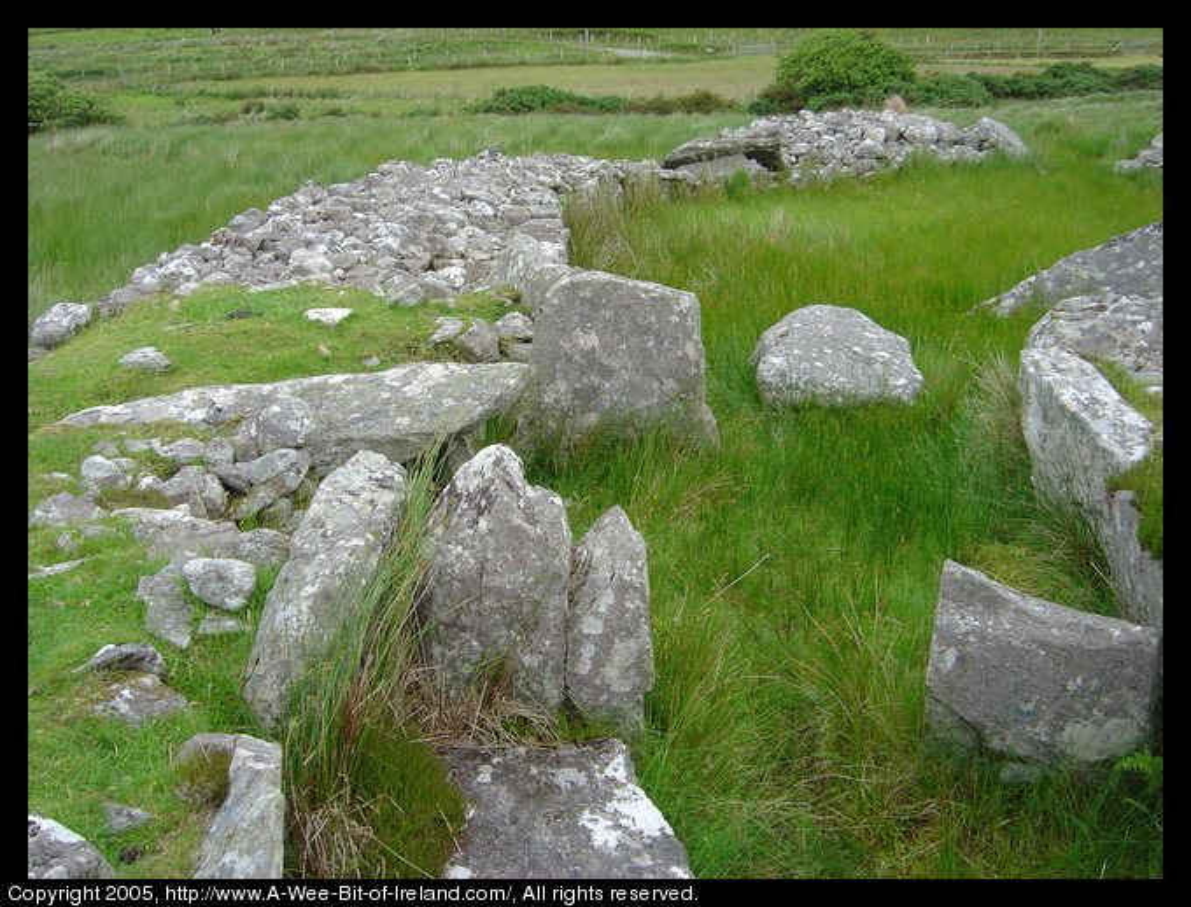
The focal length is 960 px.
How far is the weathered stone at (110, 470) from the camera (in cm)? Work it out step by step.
Opposite edges: (79, 472), (133, 472)
Real size ≈ 26.3 cm
Apparent size = 133 - 79 = 54 px
Distance = focal length * real size / apparent size = 960 * 26.3 / 54 = 467.6 cm
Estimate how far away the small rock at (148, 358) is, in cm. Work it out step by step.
Opposite edges: (119, 359), (172, 365)
Real size ≈ 34.4 cm
Apparent size = sqrt((172 - 119)^2 + (365 - 359)^2) = 53 px
Distance = focal length * real size / apparent size = 960 * 34.4 / 53 = 623.1 cm
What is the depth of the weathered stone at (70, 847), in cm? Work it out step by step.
Opposite edges: (28, 871), (114, 871)
Real size ≈ 21.4 cm
Apparent size = 114 - 28 = 86 px
Distance = focal length * real size / apparent size = 960 * 21.4 / 86 = 238.9 cm
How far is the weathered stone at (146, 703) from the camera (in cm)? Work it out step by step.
Opposite edges: (93, 714), (174, 689)
Real size ≈ 26.8 cm
Apparent size = sqrt((174 - 93)^2 + (714 - 689)^2) = 85 px
Distance = focal length * real size / apparent size = 960 * 26.8 / 85 = 302.7 cm
